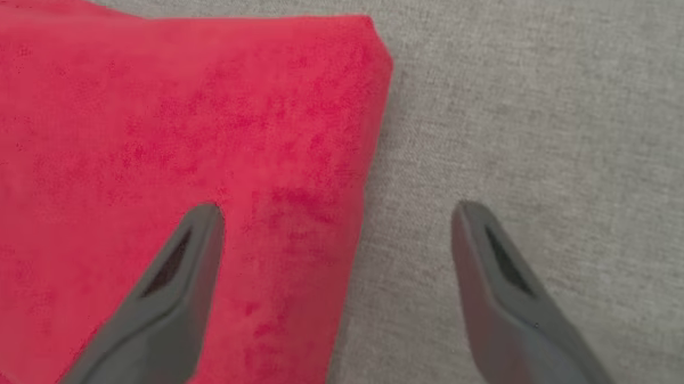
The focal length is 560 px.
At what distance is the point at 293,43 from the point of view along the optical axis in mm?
148

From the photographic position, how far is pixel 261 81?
148mm

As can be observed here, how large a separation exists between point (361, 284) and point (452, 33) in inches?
3.64

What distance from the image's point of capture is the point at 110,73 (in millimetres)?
154

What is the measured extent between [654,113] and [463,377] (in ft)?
0.324

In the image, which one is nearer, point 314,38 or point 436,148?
point 314,38

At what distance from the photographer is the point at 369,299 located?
0.176m

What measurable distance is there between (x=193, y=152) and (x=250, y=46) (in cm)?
3.3

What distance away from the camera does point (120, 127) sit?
0.502ft

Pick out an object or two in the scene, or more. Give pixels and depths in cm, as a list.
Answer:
- garment (50, 148): 15.7 cm

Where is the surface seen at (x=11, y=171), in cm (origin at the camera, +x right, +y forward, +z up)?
(-9.5, 15.9, 0.6)

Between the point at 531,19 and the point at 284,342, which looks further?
the point at 531,19

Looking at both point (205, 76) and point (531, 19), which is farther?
point (531, 19)

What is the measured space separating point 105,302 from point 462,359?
0.099 meters

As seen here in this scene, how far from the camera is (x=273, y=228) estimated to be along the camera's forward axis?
0.142m

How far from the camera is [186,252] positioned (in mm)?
94

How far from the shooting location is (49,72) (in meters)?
0.156

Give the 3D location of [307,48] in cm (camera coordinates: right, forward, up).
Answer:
(-0.9, 14.8, 3.8)
